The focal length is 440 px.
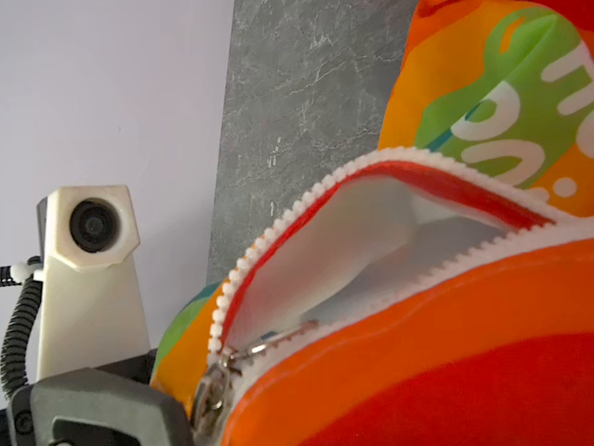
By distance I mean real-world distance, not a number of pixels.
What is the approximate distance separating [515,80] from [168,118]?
0.501 meters

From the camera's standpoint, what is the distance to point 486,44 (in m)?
0.234

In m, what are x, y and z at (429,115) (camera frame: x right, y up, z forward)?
(0.072, 0.057, 0.267)

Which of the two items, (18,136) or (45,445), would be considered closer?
(45,445)

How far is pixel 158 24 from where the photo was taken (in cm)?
56.8

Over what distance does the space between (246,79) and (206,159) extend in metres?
0.147

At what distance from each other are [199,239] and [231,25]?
29.0cm

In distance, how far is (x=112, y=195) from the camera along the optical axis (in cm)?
17.2

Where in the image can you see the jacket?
(549, 378)

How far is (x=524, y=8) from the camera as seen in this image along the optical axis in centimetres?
20.5

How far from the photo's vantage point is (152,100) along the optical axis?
1.921 feet

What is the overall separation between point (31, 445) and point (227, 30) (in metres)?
0.577

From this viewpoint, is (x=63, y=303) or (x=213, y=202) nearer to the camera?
(x=63, y=303)

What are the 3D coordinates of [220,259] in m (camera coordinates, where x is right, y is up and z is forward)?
(-0.107, -0.046, 0.590)

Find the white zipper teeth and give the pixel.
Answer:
(274, 234)

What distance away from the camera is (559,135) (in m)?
0.181

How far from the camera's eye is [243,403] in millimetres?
92

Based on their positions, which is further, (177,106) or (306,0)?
(177,106)

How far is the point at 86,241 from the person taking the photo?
16.1cm
